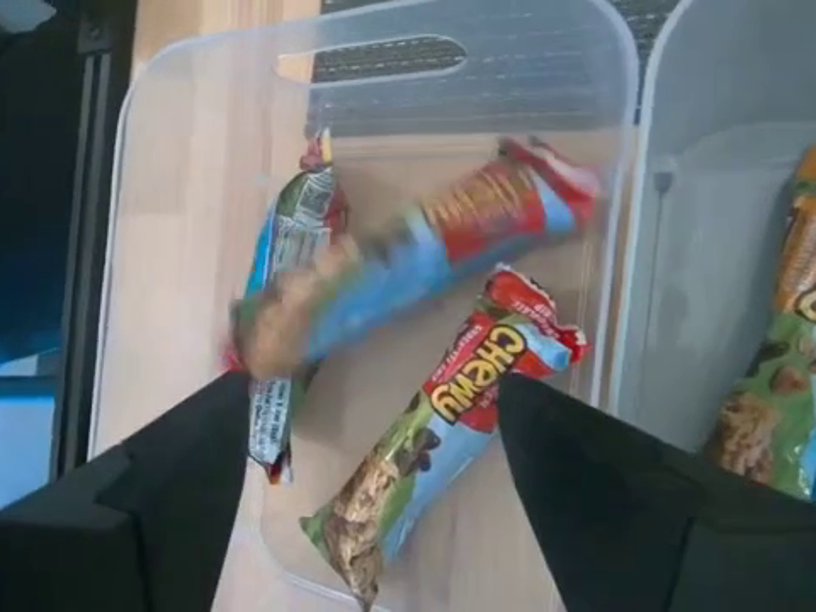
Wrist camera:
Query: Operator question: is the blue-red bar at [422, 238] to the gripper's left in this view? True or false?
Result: False.
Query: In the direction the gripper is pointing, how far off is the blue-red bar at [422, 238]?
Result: 6.8 cm.
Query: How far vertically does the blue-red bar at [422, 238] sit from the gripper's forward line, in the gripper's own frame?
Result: 1.6 cm up.
